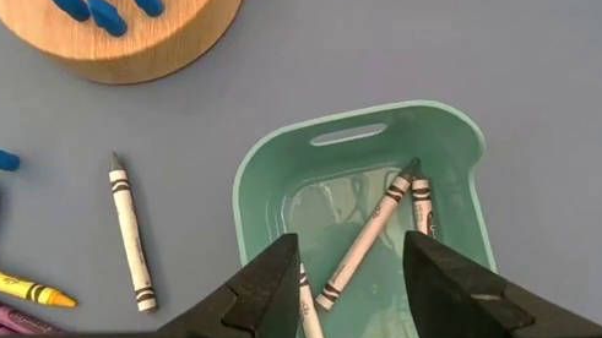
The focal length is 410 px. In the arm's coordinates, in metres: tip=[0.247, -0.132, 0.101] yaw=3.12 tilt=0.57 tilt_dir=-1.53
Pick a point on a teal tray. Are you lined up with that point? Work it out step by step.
Teal tray: at (460, 154)
Spot straight below the gripper: (341, 266)
Gap right in the image ~ 0.053 m
Gap up in the image ~ 0.049 m
Image right, in the arm's axes = (cos(yaw), sin(yaw)) = (cos(3.12), sin(3.12)) = (-1.000, 0.022)
Image up, in the arm's axes = (-sin(yaw), cos(yaw)) = (-0.022, -1.000)
Move = gap right * image right + gap up * image up = 0.053 * (-1.000, 0.022) + 0.049 * (-0.022, -1.000) = (-0.054, -0.048) m
New position = tip + move = (0.247, -0.132) + (-0.054, -0.048) = (0.193, -0.180) m
Length of the move = sqrt((-0.054)**2 + (-0.048)**2) = 0.072 m
Lined up (within 0.02 m)? 0.072 >= 0.02, so no
